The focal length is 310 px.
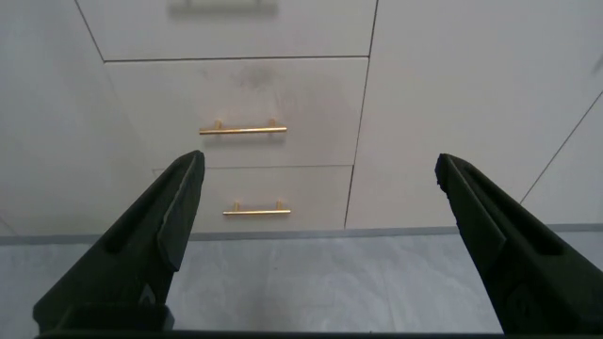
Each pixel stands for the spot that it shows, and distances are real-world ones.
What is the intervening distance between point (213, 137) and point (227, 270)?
0.36 metres

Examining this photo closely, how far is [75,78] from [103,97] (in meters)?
0.04

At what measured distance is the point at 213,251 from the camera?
79.1 cm

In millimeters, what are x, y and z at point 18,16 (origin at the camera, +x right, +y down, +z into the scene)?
(-387, -209, 424)

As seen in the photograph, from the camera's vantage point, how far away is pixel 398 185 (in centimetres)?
71.1

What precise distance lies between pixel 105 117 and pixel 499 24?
0.66m

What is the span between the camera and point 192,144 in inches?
23.55

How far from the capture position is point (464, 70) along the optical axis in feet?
1.67

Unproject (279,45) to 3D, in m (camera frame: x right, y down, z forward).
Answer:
(-0.031, -0.186, 0.468)

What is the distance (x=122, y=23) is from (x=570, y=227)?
44.56 inches

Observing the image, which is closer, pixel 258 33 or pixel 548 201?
pixel 258 33

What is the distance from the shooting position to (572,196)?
77.4cm

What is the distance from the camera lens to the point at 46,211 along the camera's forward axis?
0.73 metres

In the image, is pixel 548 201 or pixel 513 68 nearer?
pixel 513 68

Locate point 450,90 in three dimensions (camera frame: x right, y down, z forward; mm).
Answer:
(265, -136, 537)

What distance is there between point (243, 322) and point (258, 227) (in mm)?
231

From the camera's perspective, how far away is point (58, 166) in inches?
24.71

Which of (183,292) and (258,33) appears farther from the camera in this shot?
(183,292)

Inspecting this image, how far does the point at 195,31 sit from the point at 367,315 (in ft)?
2.15

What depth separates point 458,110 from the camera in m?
0.57

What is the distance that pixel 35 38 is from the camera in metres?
0.44
